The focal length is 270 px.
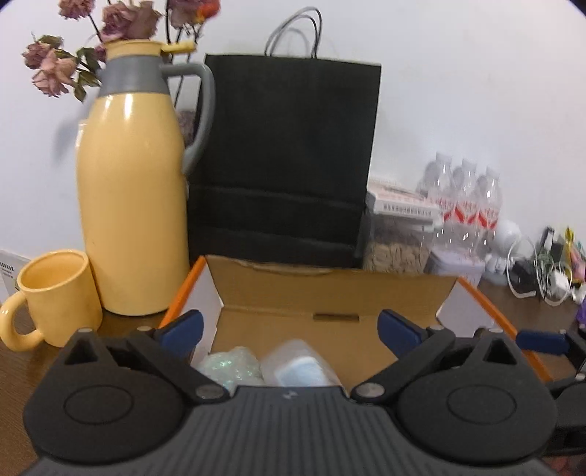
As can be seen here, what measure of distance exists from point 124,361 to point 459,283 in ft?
1.202

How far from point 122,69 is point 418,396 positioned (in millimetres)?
336

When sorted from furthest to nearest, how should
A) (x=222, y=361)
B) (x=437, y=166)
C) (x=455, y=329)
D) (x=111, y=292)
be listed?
(x=437, y=166) → (x=455, y=329) → (x=111, y=292) → (x=222, y=361)

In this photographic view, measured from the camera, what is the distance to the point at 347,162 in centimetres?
35.3

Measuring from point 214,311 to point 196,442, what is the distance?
0.849 ft

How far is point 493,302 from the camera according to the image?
39.3 centimetres

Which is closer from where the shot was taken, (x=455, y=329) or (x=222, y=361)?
(x=222, y=361)

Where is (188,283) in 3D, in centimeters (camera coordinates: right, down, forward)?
(-9.5, 3.5, 23.8)

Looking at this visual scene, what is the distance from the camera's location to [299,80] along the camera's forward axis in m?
0.322

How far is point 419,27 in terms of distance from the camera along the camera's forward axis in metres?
0.350

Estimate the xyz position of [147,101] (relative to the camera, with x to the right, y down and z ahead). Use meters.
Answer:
(-0.148, -0.147, 0.226)

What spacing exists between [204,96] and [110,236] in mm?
174

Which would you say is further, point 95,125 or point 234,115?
point 234,115

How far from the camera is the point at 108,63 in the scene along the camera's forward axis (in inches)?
7.78

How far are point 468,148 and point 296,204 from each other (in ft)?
1.233

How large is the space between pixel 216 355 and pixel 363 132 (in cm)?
31.5

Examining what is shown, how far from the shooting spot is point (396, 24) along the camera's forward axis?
0.354m

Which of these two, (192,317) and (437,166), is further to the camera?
(437,166)

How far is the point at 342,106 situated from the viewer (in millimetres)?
327

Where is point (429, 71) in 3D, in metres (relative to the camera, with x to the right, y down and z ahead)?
(0.258, -0.324, 0.386)

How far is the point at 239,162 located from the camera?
367 millimetres

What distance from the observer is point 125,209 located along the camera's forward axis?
239 millimetres

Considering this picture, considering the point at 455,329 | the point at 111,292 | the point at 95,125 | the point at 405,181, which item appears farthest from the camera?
the point at 405,181
